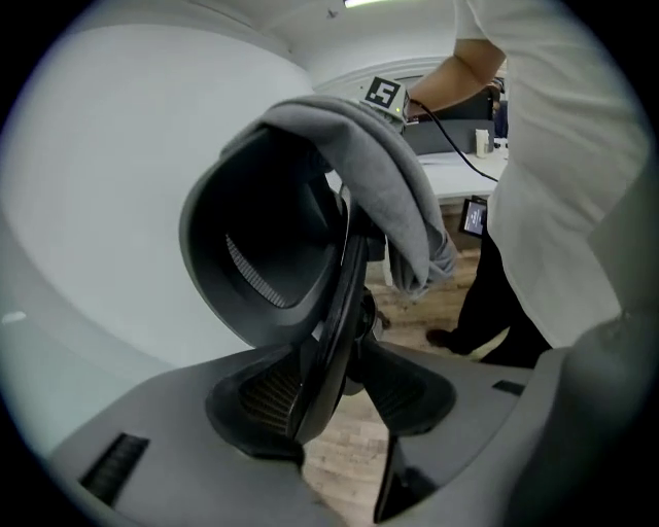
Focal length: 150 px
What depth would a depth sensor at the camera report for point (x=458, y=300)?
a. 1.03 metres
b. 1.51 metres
a.
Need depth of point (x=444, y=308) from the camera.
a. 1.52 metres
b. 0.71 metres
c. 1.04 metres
c.
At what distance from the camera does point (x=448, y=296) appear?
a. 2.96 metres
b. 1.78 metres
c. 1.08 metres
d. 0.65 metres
c.
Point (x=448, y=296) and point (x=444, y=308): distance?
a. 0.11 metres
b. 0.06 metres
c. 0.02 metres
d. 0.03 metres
a.
